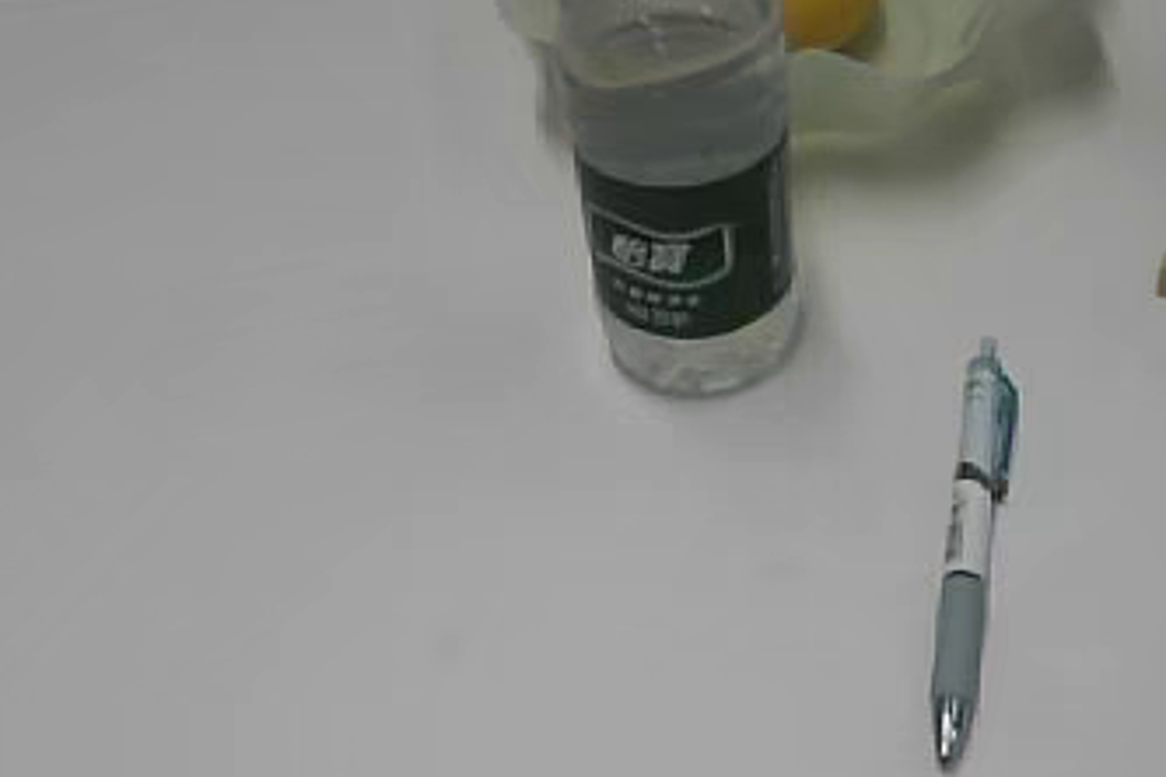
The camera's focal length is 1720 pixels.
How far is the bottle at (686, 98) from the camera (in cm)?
43.6
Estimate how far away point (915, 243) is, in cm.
54.7
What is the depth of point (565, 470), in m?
0.488
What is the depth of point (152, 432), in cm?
50.2
